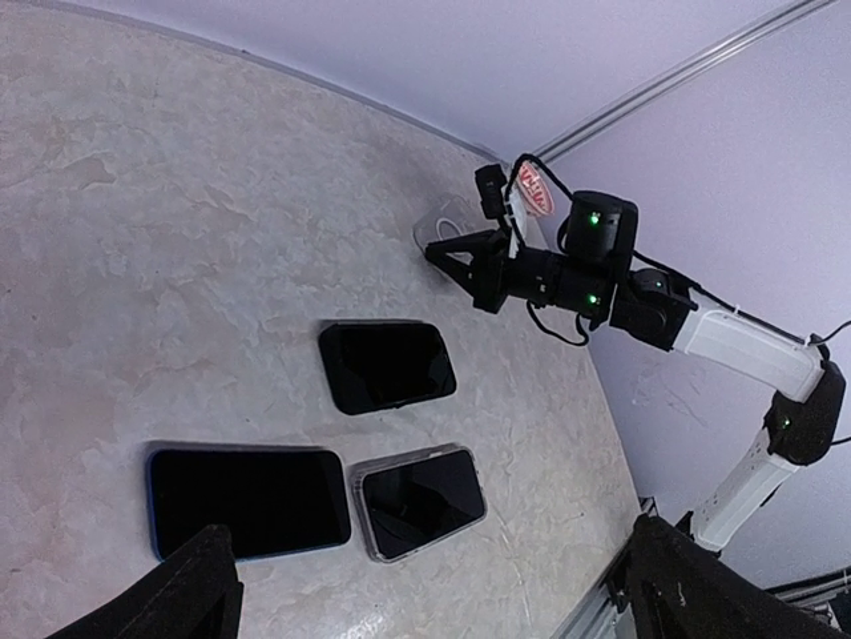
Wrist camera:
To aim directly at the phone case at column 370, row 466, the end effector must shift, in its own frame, down.
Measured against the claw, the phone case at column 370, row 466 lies left.
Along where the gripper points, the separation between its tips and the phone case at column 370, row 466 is 21 centimetres.
